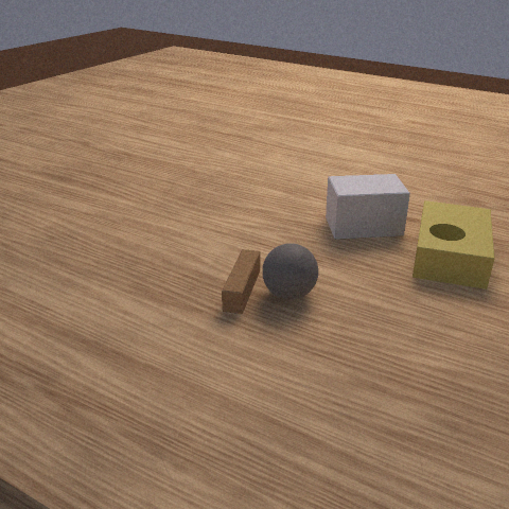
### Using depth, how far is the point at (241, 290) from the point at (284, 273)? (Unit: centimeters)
Around 3.1 centimeters.

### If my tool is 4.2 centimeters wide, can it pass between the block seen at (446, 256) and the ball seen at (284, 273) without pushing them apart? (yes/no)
Yes.

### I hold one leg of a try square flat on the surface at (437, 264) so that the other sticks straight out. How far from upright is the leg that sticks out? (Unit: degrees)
Around 90 degrees.

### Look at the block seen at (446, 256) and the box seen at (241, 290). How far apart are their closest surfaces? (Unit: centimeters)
Around 11.7 centimeters.

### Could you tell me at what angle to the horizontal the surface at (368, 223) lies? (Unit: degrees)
Around 90 degrees.

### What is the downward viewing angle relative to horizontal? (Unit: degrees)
Around 31 degrees.

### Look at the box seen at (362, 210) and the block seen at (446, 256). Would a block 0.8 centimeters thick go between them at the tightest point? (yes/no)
Yes.

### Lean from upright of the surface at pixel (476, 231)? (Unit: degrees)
Around 90 degrees.

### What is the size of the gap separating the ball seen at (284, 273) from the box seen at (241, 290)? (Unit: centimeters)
Around 0.8 centimeters.

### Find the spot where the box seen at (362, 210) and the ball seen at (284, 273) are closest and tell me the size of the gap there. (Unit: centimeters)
Around 7.0 centimeters.

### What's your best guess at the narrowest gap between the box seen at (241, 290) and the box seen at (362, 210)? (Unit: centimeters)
Around 7.9 centimeters.

